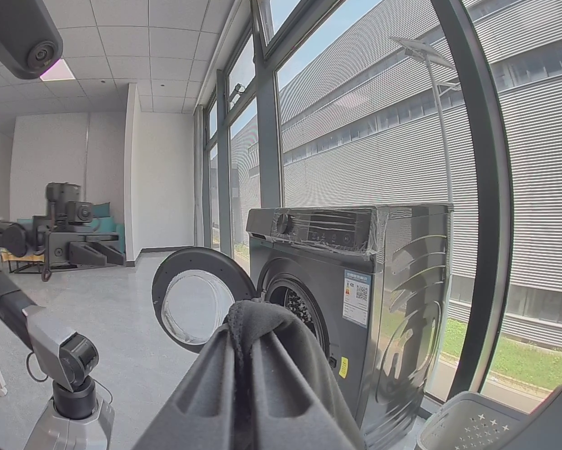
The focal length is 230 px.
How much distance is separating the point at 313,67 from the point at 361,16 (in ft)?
1.56

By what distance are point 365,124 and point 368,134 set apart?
5.6 cm

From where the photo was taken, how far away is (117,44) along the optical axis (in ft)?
6.40

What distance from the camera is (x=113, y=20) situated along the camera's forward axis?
5.096 ft

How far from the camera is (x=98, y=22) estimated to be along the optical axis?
150.4 cm

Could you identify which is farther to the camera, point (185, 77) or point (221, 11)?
point (185, 77)

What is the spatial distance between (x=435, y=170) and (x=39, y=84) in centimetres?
497.8

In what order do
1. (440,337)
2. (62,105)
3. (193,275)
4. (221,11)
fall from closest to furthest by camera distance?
(440,337)
(193,275)
(221,11)
(62,105)

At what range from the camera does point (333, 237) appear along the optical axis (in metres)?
0.51

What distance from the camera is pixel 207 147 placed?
409.6 cm

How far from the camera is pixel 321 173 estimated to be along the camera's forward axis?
1.42 metres

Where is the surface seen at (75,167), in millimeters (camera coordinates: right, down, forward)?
(-3948, -1052, 3418)

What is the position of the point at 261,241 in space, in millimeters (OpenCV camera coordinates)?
(-68, 59, 831)

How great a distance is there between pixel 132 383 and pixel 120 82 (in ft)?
13.26

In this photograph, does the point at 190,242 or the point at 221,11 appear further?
the point at 190,242

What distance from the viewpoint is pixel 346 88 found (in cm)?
113.3

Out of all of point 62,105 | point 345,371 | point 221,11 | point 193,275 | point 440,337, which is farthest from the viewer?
point 62,105

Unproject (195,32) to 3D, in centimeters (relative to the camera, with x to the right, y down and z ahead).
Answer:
(-93.9, -225.7, 210.2)

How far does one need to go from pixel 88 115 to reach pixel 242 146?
3746 mm

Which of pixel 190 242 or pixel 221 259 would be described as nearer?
pixel 221 259

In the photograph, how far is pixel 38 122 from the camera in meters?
2.91

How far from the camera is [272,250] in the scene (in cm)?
76.5

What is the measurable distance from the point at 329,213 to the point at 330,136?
0.93 m
